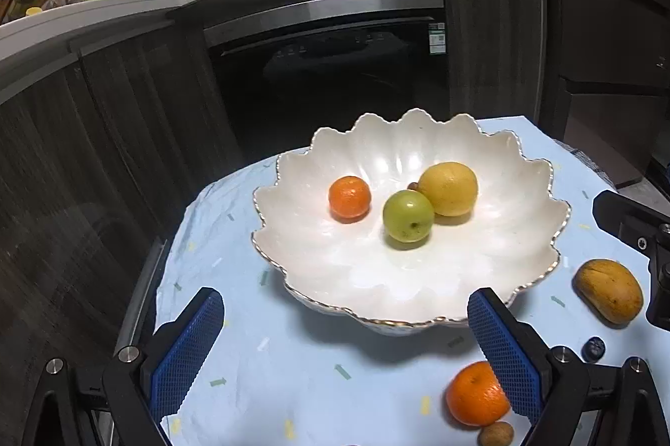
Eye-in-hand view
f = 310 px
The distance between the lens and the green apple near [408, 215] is 268 mm.
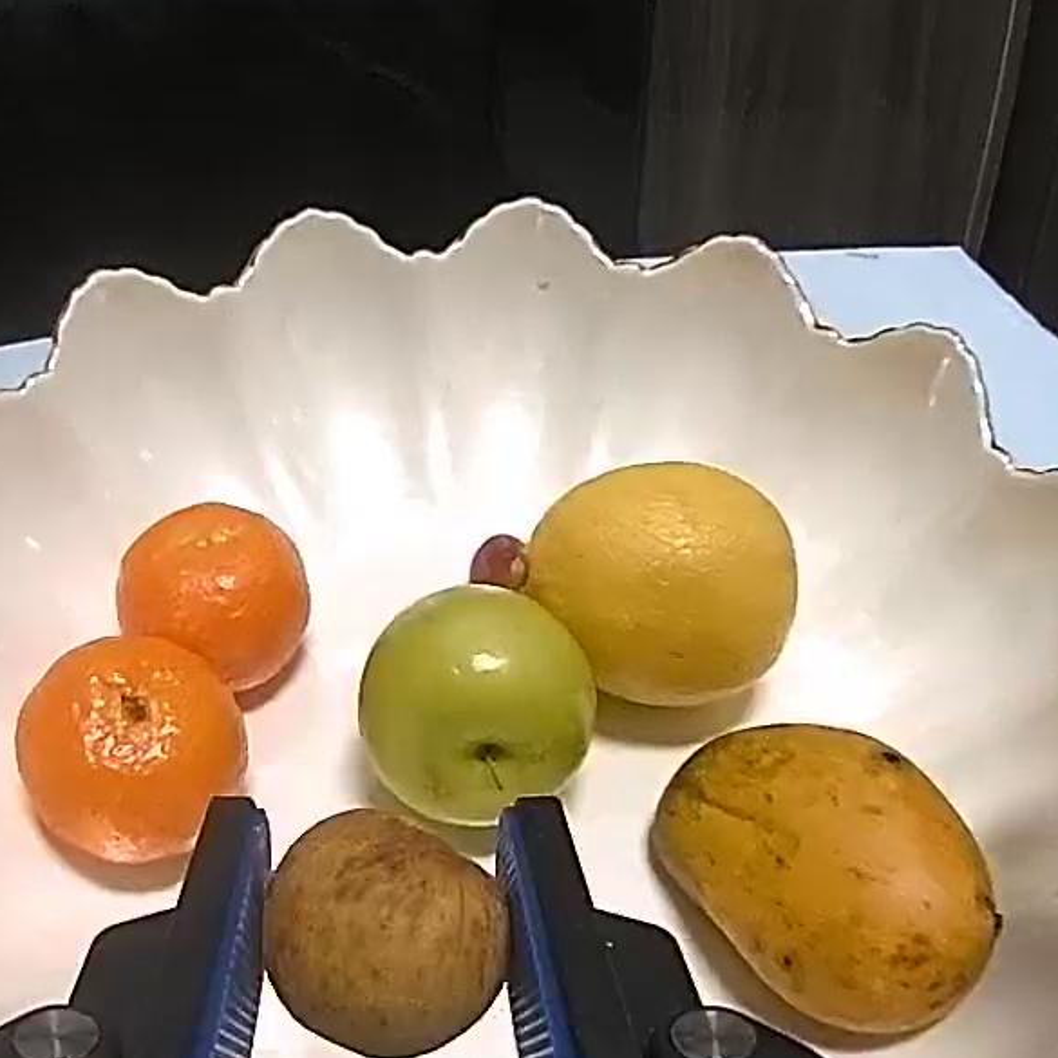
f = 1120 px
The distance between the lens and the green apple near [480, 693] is 208 mm.
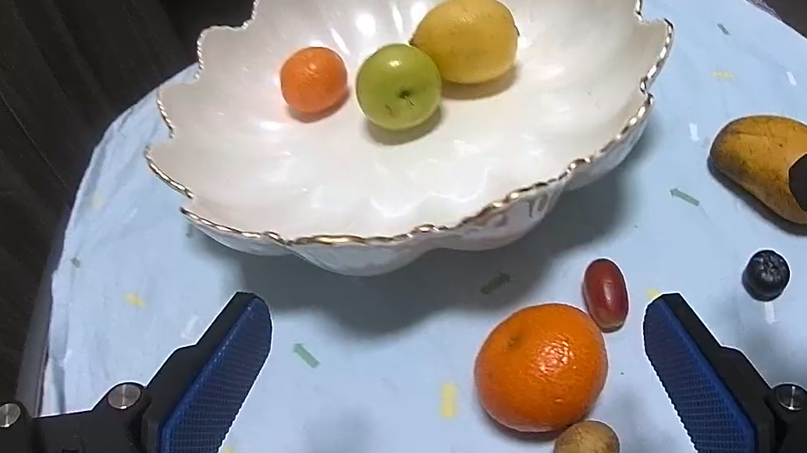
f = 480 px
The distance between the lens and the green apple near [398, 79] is 252 mm.
